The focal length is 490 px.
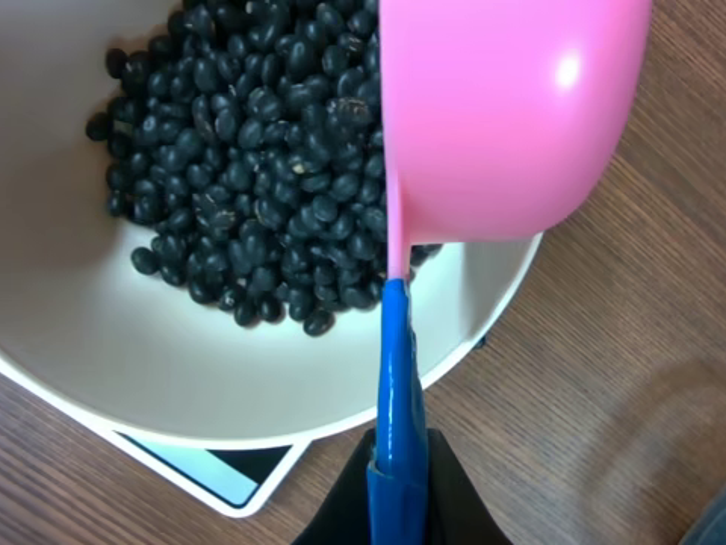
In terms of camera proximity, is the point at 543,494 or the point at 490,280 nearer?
the point at 490,280

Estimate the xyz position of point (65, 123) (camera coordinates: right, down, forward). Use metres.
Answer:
(-0.097, -0.049, 0.169)

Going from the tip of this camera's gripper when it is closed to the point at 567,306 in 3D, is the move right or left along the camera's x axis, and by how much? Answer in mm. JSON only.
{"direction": "right", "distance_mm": 92}

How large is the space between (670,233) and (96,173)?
0.25m

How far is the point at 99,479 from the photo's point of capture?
24.0 cm

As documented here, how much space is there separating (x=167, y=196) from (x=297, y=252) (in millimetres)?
50

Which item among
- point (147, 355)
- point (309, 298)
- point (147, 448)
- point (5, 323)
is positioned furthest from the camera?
point (147, 448)

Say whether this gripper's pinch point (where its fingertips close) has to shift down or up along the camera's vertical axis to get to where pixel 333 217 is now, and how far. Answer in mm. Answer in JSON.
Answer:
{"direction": "up", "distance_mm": 53}

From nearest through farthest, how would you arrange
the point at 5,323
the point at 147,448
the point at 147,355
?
the point at 5,323 → the point at 147,355 → the point at 147,448

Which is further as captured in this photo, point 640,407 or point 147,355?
point 640,407

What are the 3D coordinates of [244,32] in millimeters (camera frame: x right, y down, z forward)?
(-40, -81, 169)

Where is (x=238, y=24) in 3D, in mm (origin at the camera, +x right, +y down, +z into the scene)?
(-41, -83, 167)

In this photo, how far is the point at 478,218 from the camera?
96mm

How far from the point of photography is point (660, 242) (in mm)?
228

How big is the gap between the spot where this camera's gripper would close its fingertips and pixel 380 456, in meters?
0.03

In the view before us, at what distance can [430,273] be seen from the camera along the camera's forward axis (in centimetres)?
17.2

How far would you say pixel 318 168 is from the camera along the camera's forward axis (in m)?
0.16

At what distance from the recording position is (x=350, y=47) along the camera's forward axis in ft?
0.54

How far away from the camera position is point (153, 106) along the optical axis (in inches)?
6.86

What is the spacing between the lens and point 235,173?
16.9cm

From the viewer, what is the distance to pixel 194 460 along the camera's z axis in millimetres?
220

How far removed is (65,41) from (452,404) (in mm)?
208

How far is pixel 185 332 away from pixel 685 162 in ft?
0.77

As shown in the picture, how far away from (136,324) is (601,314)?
20.2 cm

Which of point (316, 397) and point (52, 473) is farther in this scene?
point (52, 473)

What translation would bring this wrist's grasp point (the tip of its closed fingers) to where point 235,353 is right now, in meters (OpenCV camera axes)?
(-0.051, -0.007, 0.078)
